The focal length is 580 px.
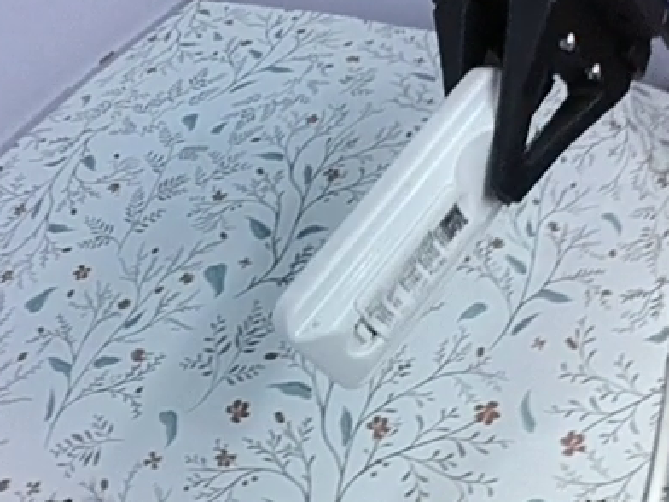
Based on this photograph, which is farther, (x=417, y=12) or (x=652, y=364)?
(x=417, y=12)

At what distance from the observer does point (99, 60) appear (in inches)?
28.82

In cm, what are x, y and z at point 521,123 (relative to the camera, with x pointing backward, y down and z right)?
(-20.0, -4.6, 6.8)

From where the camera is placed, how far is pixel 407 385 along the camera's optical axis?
392mm

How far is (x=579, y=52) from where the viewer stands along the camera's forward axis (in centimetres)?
19.7

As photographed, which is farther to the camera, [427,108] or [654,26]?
[427,108]

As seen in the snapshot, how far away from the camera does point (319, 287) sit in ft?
0.626

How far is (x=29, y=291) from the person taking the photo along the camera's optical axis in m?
0.467

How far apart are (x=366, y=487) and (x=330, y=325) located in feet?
0.661

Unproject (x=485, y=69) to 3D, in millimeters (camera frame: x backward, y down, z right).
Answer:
(-210, -69, 58)

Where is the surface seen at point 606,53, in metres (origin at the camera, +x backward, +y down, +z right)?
(-0.203, -0.077, 0.107)

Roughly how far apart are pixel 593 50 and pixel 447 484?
0.876ft

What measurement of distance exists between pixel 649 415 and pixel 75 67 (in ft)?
2.489

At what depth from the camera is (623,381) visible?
37.8cm

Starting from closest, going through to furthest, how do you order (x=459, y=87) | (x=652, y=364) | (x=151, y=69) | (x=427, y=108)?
1. (x=459, y=87)
2. (x=652, y=364)
3. (x=427, y=108)
4. (x=151, y=69)

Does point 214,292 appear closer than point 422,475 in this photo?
No

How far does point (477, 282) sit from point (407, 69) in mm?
314

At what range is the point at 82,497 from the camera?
34.5 cm

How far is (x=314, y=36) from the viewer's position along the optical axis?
2.362 feet

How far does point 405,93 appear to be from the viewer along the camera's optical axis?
0.621 m

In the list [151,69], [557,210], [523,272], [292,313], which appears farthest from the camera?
[151,69]

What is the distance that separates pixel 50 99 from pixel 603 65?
676 mm

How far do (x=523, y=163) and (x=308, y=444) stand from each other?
0.242 metres
